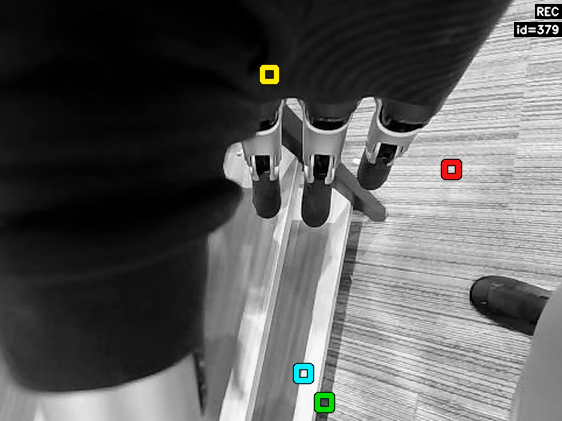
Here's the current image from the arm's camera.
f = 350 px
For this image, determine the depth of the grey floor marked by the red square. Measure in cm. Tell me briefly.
About 55.4 cm.
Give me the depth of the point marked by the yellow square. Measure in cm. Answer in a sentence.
I'd estimate 6.8 cm.
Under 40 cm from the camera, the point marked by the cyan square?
no
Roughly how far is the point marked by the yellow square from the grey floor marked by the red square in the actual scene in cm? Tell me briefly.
Close to 55.8 cm.
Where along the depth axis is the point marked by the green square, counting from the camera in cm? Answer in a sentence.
I'd say 56.2 cm.
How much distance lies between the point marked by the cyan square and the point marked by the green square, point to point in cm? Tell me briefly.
approx 11.4 cm
